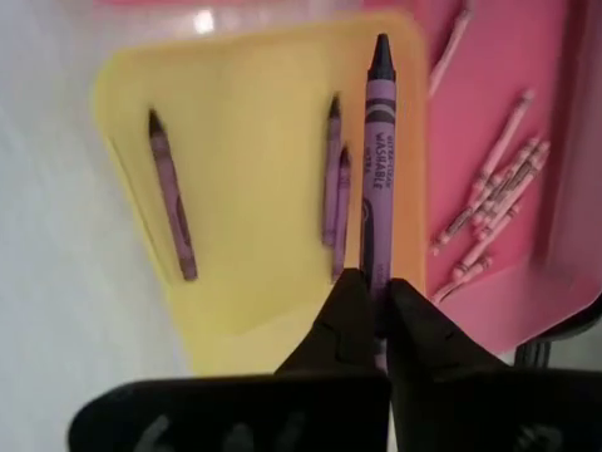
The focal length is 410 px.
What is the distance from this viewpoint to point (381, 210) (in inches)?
3.95

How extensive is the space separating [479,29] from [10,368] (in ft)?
1.099

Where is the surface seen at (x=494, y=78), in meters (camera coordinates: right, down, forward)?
(0.130, -0.099, 0.262)

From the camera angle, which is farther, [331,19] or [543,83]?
[543,83]

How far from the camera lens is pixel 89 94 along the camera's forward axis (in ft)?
0.678

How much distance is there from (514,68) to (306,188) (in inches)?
6.53

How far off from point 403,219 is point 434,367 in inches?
8.68

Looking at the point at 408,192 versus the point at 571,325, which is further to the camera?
the point at 571,325

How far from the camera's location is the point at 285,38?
20.9 cm

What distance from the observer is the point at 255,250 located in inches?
9.95

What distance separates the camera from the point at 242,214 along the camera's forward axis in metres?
0.240

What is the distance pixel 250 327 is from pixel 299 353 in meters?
0.206

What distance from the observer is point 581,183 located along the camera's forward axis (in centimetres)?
30.8

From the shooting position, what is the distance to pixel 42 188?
211mm

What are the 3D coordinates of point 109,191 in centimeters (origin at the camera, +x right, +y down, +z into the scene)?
(-10.0, -1.8, 22.4)

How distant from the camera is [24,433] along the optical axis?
9.68 inches

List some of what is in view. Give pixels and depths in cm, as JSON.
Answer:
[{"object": "yellow tray", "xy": [246, 319], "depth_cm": 26.3}, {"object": "purple crayon", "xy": [378, 150], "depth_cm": 10.2}, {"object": "pink tray", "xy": [585, 163], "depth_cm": 30.2}]

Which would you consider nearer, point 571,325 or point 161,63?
point 161,63
